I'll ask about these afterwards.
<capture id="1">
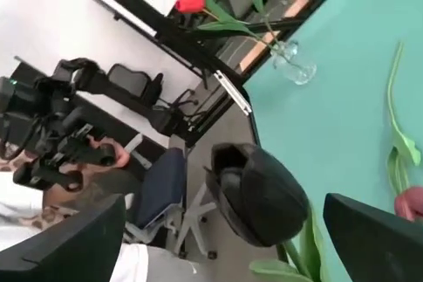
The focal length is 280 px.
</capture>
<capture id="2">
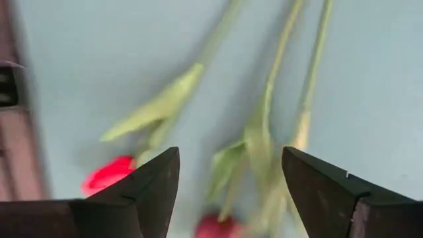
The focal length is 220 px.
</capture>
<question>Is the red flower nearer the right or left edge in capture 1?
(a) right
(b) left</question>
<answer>(a) right</answer>
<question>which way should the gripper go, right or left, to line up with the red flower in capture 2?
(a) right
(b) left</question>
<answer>(b) left</answer>
